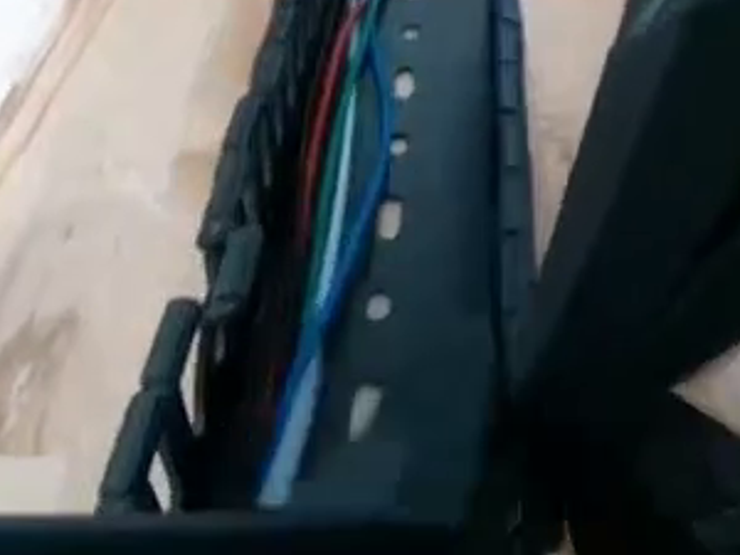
Q1. Distance of the spot at (75,114) relative to the spot at (35,245)? In cm, please. Roughly is fine. Leave out the unit.
A1. 4

Q2. Say how far the spot at (479,188) is from the spot at (452,114). In cm, please. Roughly is fine. Leave out the unit.
A2. 2

Q3. Give me the range from the camera to the spot at (238,477). In cm, please. Roughly is fine. Leave out the unit.
A3. 12

Q4. What's the length of the vector from the spot at (238,477) to the spot at (492,80)? In cm, please. Roughly is fine. Leave out the unit.
A4. 10

Q5. Less than 30cm from the camera: is that where the spot at (35,245) is? (Y/N)
A5. Y

Q6. So how far away from us is the spot at (492,80) in this picture? In cm, please. Roughly is fine. Leave out the unit.
A6. 18

Q7. Check: the spot at (452,114) nearer than 40cm to camera? (Y/N)
A7. Y

